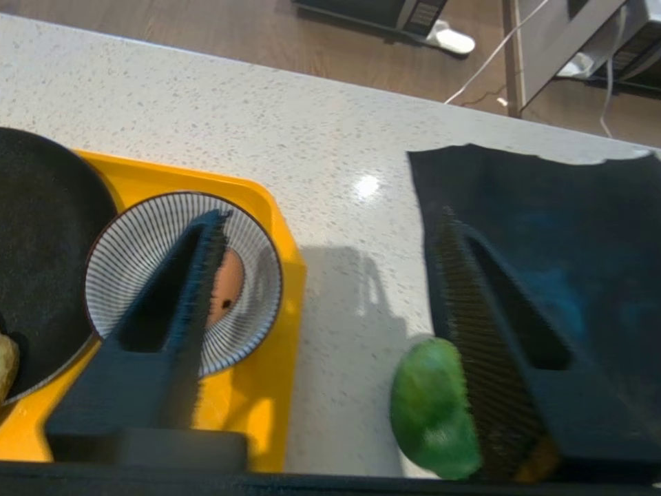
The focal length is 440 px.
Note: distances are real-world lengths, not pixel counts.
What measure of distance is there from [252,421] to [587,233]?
0.308 meters

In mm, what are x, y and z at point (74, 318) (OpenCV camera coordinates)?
(-163, 45, 268)

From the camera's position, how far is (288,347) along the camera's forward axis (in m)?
0.281

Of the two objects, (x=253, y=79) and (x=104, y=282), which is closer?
(x=104, y=282)

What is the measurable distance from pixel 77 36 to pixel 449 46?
1.322m

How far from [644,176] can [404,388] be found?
0.310m

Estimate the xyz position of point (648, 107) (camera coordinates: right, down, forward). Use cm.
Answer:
(101.8, -45.4, 152.3)

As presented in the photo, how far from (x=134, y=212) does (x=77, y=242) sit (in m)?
0.064

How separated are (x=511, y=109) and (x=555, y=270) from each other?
3.980 ft

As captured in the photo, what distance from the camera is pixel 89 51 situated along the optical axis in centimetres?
34.6

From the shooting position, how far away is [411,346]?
0.321 meters

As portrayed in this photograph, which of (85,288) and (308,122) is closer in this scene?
(85,288)

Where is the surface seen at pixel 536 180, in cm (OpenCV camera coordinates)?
(17.2, -5.7, 39.2)

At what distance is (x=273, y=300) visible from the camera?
9.97 inches

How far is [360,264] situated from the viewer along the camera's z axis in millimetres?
334

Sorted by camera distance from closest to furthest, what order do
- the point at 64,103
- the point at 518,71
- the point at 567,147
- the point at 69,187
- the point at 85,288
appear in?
1. the point at 85,288
2. the point at 69,187
3. the point at 64,103
4. the point at 567,147
5. the point at 518,71

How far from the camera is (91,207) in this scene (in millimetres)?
288

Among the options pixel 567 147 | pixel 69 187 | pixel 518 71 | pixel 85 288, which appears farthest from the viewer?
pixel 518 71

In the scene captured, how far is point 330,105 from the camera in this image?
14.75 inches

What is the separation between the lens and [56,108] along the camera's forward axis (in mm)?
324

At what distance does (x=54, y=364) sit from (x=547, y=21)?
155.7cm

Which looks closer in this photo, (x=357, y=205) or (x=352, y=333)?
(x=352, y=333)

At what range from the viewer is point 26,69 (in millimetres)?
330
